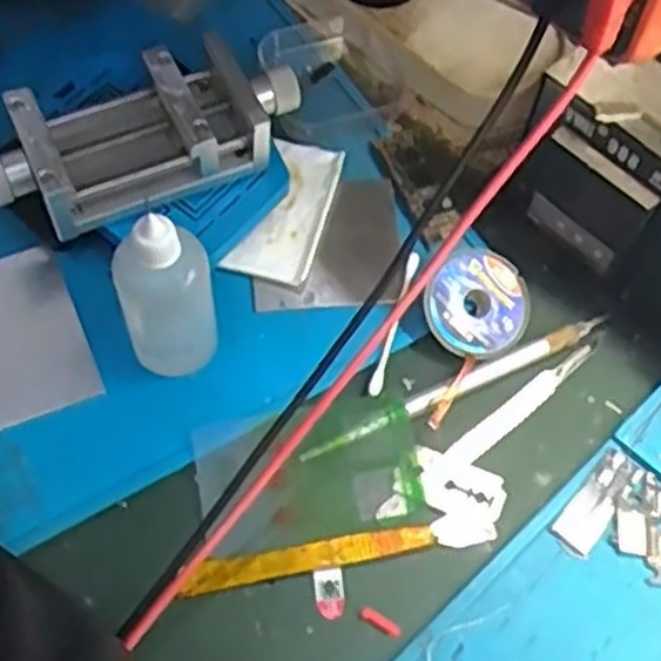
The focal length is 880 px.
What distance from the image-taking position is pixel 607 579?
1.065 feet

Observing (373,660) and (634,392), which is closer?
(373,660)

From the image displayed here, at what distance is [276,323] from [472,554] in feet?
0.41

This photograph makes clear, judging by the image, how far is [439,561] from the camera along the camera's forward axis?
0.33m

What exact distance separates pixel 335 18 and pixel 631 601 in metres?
0.30

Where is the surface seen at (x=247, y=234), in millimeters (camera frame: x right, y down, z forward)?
(-36, -42, 383)

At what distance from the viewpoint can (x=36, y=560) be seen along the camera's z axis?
319mm

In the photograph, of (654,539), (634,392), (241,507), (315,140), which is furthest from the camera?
(315,140)

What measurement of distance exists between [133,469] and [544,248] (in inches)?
7.71

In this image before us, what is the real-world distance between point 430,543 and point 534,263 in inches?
5.26

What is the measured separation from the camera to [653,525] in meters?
0.34

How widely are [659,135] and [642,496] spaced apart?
13.3cm

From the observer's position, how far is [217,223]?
14.78 inches

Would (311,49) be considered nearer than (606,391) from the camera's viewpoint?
No

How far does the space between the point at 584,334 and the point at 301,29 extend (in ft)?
0.66

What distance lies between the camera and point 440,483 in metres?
0.34

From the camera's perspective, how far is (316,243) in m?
0.39

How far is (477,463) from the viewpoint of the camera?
0.35 meters

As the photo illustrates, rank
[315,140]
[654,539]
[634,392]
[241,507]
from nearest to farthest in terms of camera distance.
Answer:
[241,507]
[654,539]
[634,392]
[315,140]

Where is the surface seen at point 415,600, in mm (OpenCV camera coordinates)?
(31, 98, 317)

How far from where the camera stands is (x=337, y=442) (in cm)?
34.3

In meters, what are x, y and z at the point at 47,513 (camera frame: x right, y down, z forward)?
(-0.108, 0.070, 0.328)

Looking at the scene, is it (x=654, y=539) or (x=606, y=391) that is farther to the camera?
(x=606, y=391)
